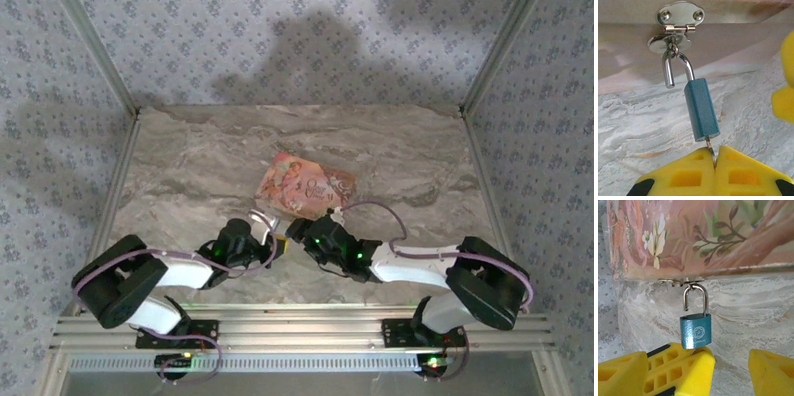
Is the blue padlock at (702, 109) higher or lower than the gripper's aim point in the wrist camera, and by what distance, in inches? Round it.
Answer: 1 up
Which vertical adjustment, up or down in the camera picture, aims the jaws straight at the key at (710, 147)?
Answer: up
